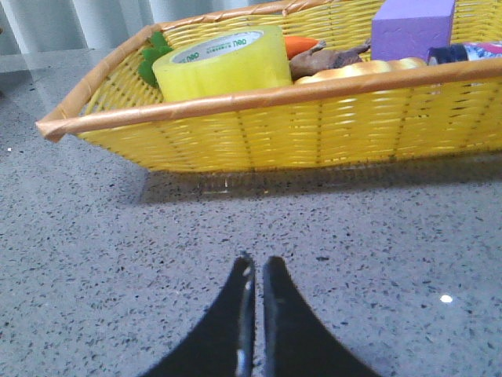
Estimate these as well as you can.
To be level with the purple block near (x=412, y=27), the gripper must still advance 24.5 centimetres.
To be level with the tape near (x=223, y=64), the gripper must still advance 19.4 centimetres.
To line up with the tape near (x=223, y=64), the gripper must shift left.
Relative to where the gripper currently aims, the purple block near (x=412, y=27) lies 13.4 centimetres right and 7.7 centimetres up.
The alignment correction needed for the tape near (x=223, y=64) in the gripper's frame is 2.0 centimetres left and 5.2 centimetres up.
